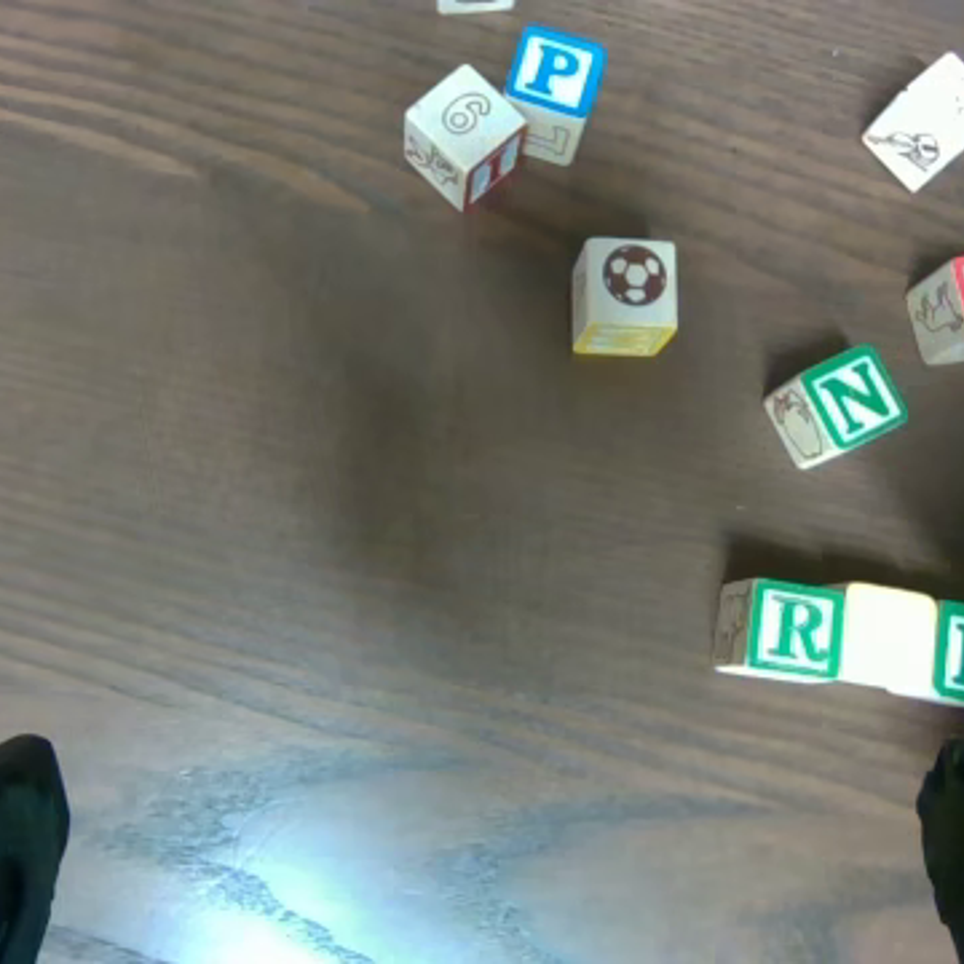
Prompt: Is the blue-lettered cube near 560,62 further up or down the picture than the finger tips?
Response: up

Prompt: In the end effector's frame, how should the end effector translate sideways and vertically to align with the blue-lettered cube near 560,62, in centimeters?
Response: 2.6 cm to the right / 7.1 cm up

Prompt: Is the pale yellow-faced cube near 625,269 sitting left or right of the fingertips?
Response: right

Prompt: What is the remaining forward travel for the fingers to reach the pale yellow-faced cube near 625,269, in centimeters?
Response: 21.5 cm

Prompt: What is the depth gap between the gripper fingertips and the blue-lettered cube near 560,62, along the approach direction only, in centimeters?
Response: 25.8 cm

